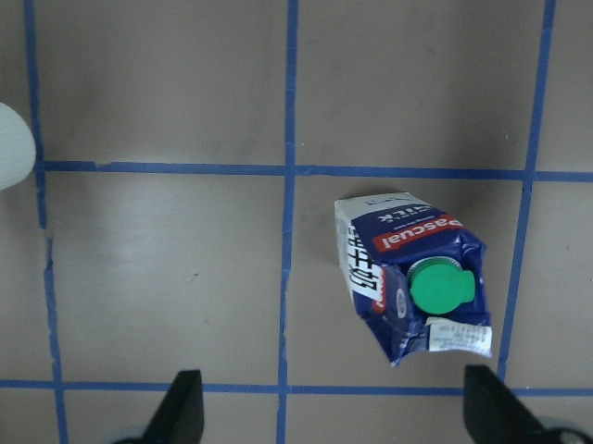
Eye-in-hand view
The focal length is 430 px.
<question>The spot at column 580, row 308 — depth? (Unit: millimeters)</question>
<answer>458</answer>
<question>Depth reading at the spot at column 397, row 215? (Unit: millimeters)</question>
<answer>301</answer>
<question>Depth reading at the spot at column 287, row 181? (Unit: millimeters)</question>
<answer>427</answer>
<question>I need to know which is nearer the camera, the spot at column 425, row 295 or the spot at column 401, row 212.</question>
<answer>spot at column 425, row 295</answer>
